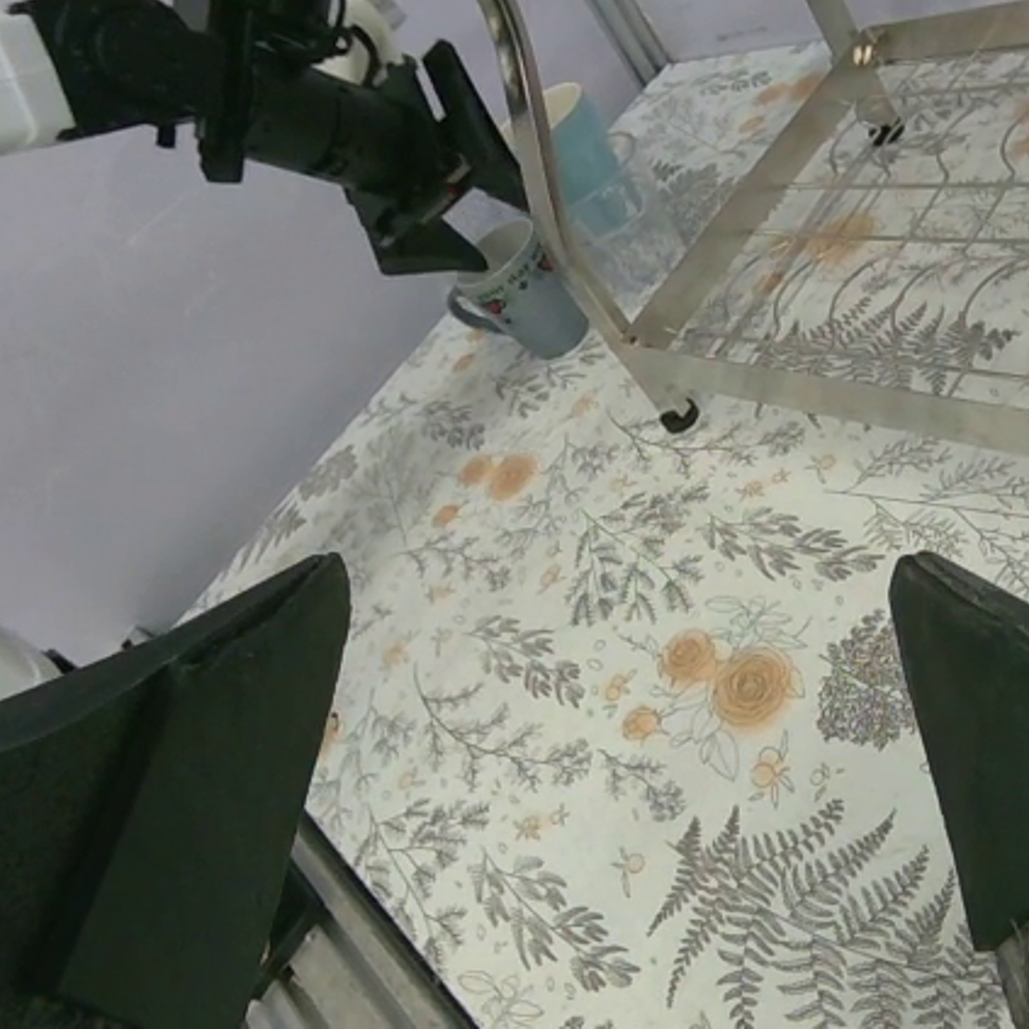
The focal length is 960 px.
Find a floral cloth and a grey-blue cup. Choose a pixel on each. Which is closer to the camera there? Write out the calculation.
Floral cloth: at (621, 772), depth: about 43.6 cm
Grey-blue cup: at (516, 300), depth: about 64.8 cm
Depths: 43.6 < 64.8
Answer: floral cloth
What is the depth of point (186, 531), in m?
0.796
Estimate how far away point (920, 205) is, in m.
0.587
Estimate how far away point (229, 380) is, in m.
0.792
